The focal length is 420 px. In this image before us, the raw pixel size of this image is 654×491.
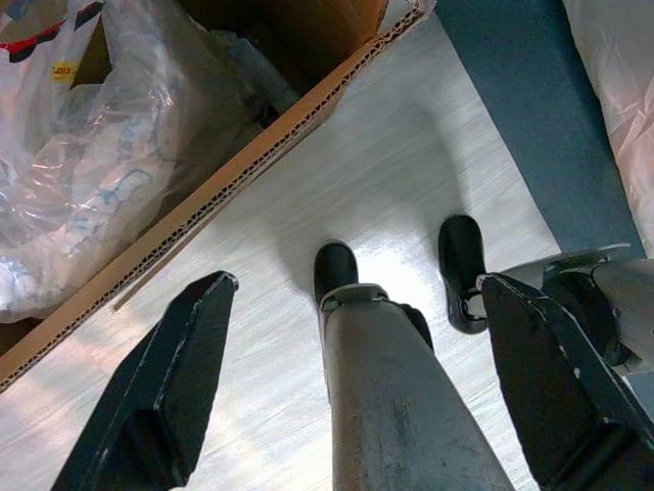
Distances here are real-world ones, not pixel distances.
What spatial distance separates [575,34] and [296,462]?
2.311ft

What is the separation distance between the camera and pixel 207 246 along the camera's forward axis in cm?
63.8

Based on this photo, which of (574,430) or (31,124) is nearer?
(574,430)

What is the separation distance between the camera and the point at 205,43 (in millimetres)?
355

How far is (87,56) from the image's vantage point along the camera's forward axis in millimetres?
312

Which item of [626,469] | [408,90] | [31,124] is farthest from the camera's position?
[408,90]

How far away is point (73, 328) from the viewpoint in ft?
0.752

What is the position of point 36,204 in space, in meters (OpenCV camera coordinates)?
(-0.215, -0.029, 0.302)

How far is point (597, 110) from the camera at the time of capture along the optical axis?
431mm

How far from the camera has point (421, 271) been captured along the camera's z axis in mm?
666

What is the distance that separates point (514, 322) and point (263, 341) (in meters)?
0.602

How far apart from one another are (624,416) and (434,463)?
0.086m

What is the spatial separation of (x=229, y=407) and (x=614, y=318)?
569 mm

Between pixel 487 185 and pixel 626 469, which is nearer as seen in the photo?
pixel 626 469

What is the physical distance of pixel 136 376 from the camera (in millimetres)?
71

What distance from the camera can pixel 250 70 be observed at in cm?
48.4

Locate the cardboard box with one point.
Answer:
[235, 174]

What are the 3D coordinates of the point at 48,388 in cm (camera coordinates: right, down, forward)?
(-44.4, 22.9, 65.3)
